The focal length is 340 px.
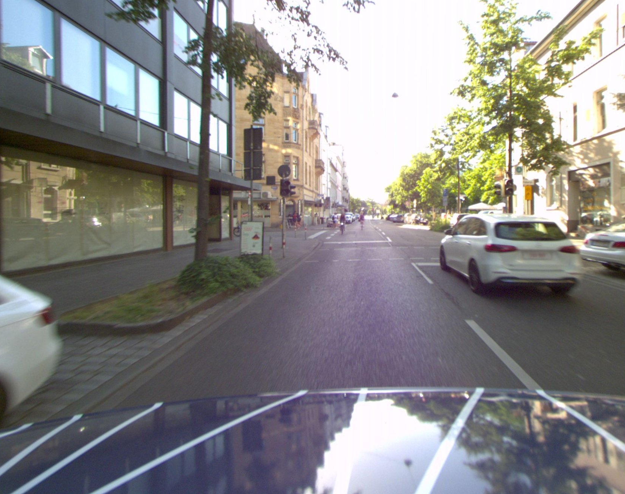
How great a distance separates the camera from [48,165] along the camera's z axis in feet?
29.1

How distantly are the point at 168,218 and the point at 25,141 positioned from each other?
679 cm

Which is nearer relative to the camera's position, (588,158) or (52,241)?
(52,241)

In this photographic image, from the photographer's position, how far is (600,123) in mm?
15841

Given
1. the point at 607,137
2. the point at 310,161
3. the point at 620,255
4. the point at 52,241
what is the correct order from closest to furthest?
the point at 620,255
the point at 52,241
the point at 607,137
the point at 310,161

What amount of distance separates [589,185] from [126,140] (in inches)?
866

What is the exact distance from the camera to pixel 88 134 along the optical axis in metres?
9.76

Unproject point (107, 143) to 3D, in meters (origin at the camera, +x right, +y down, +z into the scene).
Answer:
(-5.63, -2.98, 10.48)

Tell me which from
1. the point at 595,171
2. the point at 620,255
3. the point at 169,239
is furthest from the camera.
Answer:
the point at 595,171

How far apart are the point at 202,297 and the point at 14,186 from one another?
5.05 metres

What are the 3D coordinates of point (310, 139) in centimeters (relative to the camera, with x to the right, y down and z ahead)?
(3, -1347, 4251)

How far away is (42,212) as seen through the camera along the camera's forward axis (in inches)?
348

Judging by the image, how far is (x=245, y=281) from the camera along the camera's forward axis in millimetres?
7479

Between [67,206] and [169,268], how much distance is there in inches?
110

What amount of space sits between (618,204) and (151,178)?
67.8ft

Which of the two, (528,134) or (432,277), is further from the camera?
(528,134)

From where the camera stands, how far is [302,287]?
8305 mm

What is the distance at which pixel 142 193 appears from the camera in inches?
478

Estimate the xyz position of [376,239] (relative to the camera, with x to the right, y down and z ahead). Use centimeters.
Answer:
(399, -46, 2009)

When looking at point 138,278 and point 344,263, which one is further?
point 344,263

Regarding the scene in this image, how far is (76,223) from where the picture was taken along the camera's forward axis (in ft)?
32.0

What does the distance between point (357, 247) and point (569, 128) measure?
15.4 metres

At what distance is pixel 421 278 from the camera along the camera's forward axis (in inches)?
320
